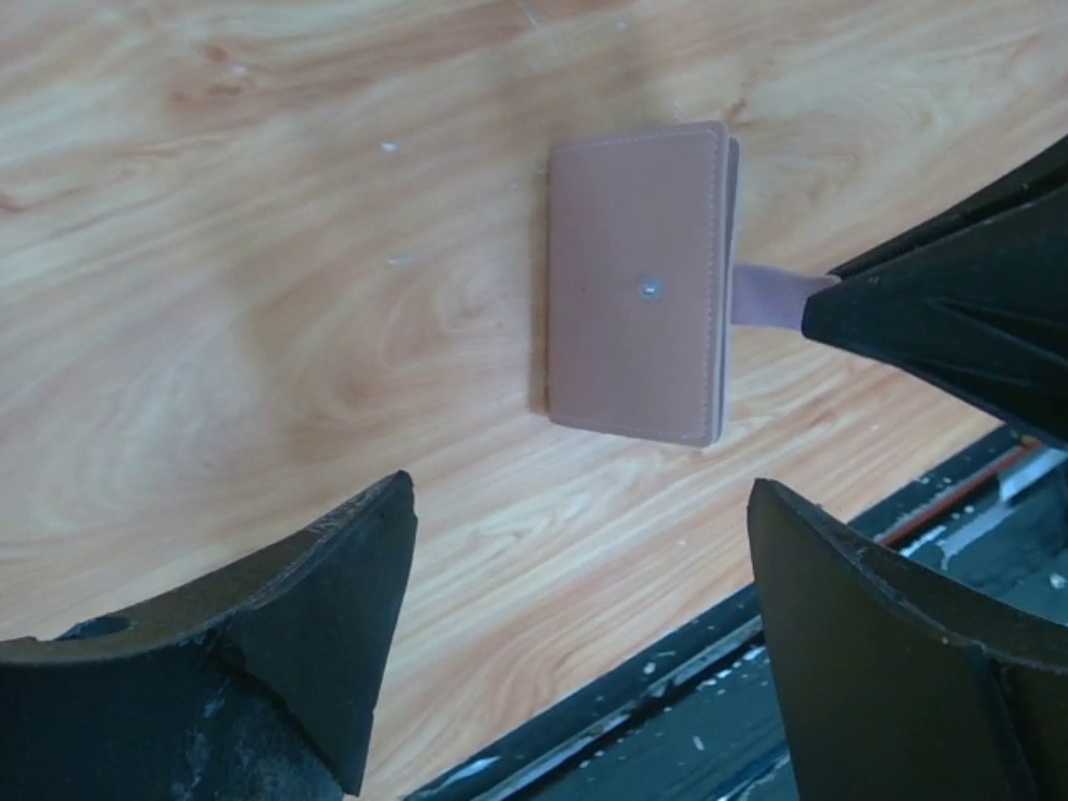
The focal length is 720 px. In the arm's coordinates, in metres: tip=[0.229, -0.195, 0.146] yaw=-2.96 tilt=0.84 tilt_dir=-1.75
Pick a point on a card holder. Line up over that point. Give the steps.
Card holder: at (649, 301)
Where the gripper would land: (445, 410)
Gap right in the picture ≈ 0.059 m
Gap up in the picture ≈ 0.042 m
Picture right, in the arm's axes = (cos(yaw), sin(yaw)) = (cos(-2.96), sin(-2.96)) = (-0.984, -0.181)
Picture up, in the arm's axes = (-sin(yaw), cos(yaw)) = (0.181, -0.984)
Move = gap right × picture right + gap up × picture up = 0.059 × (-0.984, -0.181) + 0.042 × (0.181, -0.984) = (-0.050, -0.052) m
New position = tip + move = (0.229, -0.195) + (-0.050, -0.052) = (0.179, -0.247) m
Distance to move = √((-0.050)² + (-0.052)²) = 0.072 m
Lined up before moving (within 0.02 m)? 0.072 ≥ 0.02, so no
